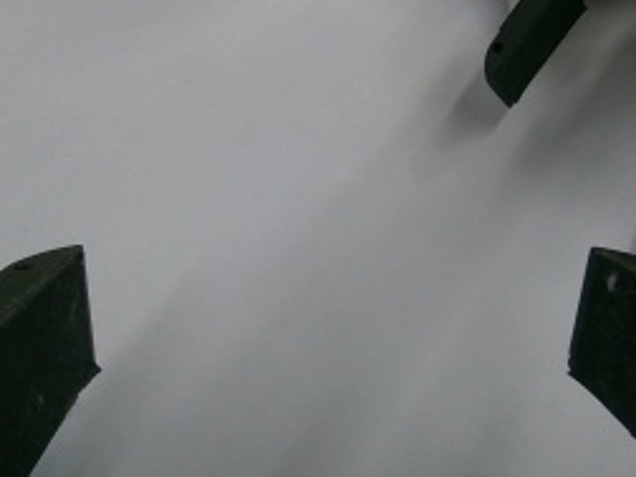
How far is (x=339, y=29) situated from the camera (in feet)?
0.825

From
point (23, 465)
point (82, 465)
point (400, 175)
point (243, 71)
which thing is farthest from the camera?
point (243, 71)

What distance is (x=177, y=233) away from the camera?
18.1 centimetres

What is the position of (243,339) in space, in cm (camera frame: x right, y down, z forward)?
(-2.2, 2.9, 15.8)

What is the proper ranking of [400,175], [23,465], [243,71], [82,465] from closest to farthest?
1. [23,465]
2. [82,465]
3. [400,175]
4. [243,71]

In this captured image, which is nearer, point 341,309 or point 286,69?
point 341,309

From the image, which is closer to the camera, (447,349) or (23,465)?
(23,465)

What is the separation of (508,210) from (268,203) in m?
0.081

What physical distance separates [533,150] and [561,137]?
0.043ft

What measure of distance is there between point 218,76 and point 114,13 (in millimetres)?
75

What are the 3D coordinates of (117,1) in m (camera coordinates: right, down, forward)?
(-0.101, -0.119, 0.266)

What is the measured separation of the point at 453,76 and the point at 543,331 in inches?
4.62

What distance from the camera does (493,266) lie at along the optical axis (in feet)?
0.573

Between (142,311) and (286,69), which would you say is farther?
(286,69)

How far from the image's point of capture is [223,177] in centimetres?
19.6

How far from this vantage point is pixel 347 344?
0.158 m

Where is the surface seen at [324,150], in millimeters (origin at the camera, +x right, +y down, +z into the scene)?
(2, -33, 205)

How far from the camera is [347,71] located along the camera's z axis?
232mm

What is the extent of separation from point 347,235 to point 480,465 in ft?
0.255

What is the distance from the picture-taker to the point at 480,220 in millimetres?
186

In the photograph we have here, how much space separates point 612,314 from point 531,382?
7.6cm

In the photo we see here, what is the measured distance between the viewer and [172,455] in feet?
0.453

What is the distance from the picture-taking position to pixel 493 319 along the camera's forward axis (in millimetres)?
163
